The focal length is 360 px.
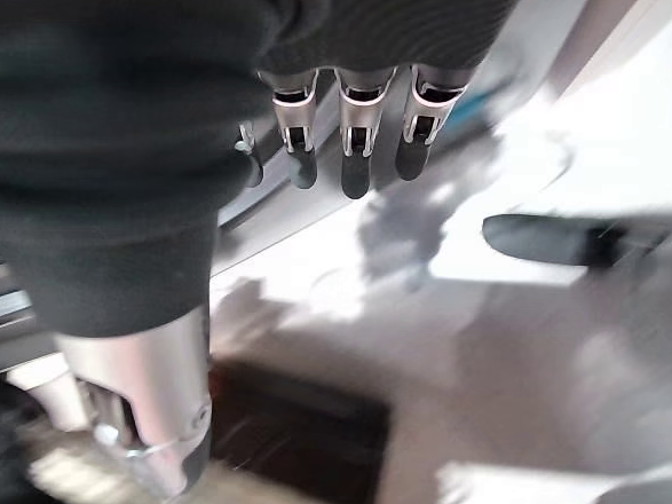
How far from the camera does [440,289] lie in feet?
2.024

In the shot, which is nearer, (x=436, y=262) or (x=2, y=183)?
(x=2, y=183)

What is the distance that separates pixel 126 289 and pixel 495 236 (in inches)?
24.03

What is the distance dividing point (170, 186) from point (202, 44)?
20 millimetres

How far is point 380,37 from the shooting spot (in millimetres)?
71

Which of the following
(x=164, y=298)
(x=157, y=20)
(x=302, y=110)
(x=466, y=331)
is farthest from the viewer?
(x=466, y=331)

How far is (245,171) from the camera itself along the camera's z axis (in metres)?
0.064

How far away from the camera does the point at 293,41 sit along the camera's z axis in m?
0.066

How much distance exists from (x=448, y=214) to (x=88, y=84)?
0.602m

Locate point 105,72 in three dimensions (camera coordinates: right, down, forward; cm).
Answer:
(-2.7, -2.1, 4.2)

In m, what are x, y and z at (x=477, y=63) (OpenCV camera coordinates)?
(0.033, -0.044, 0.091)

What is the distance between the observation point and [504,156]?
57.3 cm

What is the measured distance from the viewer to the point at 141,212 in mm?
52

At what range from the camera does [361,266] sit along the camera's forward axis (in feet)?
2.091

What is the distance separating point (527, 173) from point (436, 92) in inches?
20.58

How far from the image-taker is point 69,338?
0.062 metres

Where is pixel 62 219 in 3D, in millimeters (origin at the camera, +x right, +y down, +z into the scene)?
(-38, -5, 48)

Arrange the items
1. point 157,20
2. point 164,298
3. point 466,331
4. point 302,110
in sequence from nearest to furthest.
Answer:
point 157,20 → point 164,298 → point 302,110 → point 466,331

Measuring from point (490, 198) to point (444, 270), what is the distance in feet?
0.428

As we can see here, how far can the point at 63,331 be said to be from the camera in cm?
6.1

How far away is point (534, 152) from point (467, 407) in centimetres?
40.9

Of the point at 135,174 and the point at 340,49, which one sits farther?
the point at 340,49

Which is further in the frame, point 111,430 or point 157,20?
point 111,430
